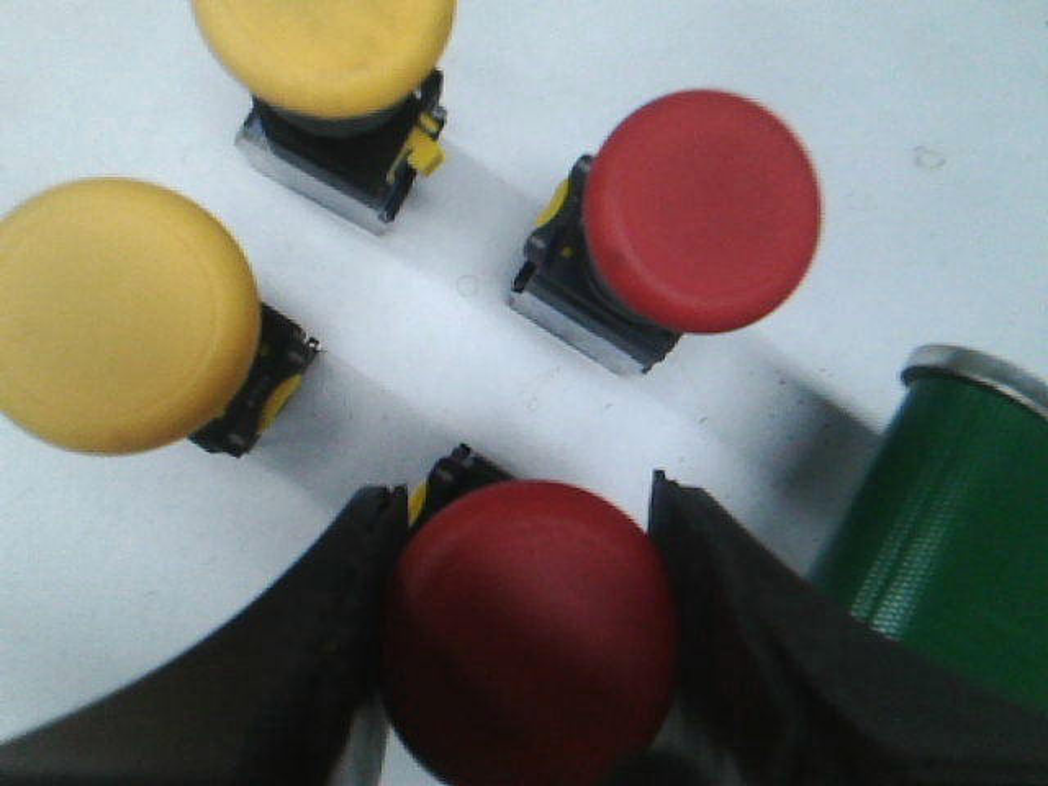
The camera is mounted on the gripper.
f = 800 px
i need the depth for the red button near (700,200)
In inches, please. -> 4.9 in
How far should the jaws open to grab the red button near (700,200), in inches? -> 1.5 in
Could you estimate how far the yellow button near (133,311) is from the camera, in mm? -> 111 mm
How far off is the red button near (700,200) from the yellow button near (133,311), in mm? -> 84 mm
